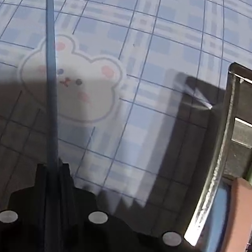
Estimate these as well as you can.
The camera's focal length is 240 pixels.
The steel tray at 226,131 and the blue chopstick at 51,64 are 4 inches apart.
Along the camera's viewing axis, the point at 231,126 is 4 inches out.
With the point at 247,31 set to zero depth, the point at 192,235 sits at -3 inches.
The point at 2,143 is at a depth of 5 inches.
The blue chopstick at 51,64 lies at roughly 6 inches from the camera.
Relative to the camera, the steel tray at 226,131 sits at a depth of 4 inches.
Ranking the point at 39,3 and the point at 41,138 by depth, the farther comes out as the point at 39,3.
